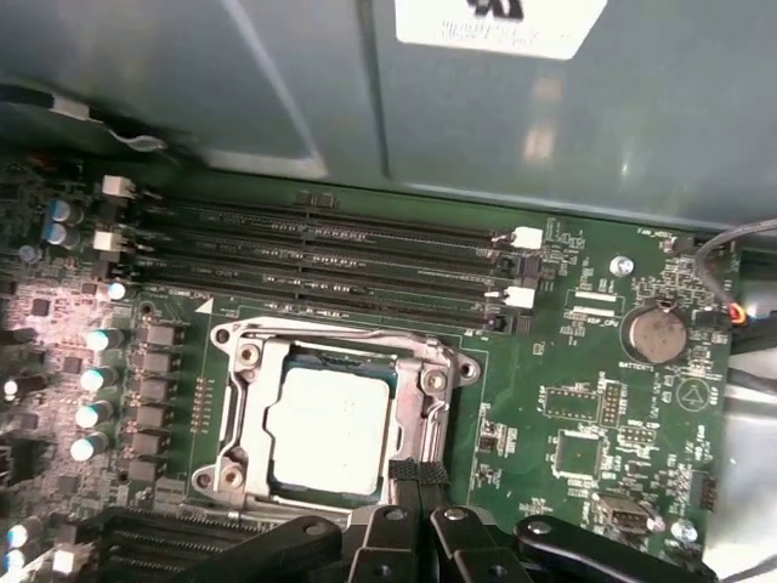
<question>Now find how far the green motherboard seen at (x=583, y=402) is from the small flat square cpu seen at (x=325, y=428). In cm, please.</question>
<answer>roughly 9.8 centimeters</answer>
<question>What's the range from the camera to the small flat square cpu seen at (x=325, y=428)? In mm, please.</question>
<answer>roughly 177 millimeters</answer>
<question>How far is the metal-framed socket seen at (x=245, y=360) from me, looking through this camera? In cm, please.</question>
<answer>roughly 18.1 centimeters</answer>
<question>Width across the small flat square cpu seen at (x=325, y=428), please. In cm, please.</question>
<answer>roughly 4.4 centimeters</answer>
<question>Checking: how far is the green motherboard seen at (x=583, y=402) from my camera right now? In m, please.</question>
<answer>roughly 0.182 meters</answer>
